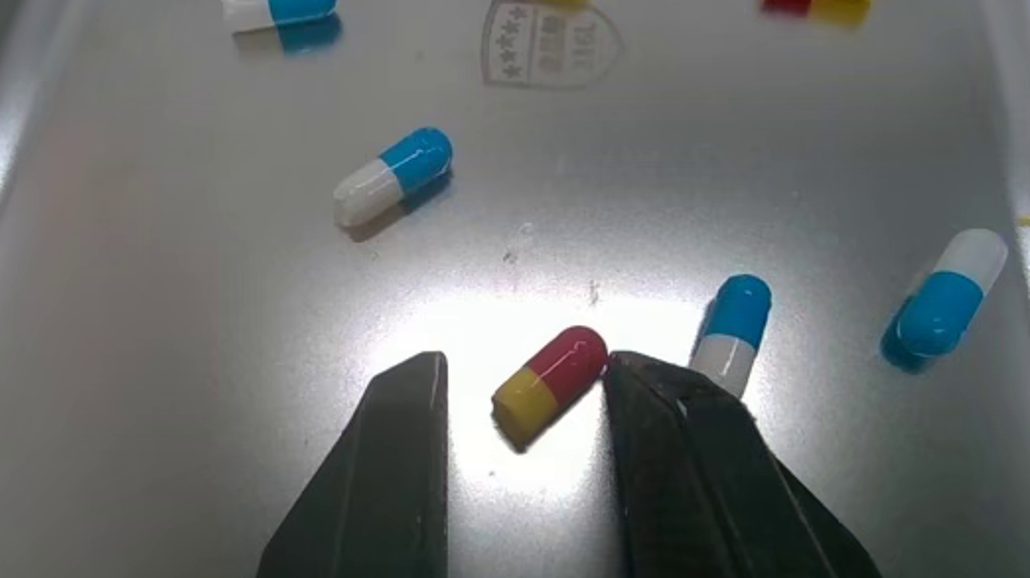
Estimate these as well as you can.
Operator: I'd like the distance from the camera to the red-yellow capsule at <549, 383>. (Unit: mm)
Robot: approx. 100 mm
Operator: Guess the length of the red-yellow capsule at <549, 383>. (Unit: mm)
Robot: approx. 18 mm
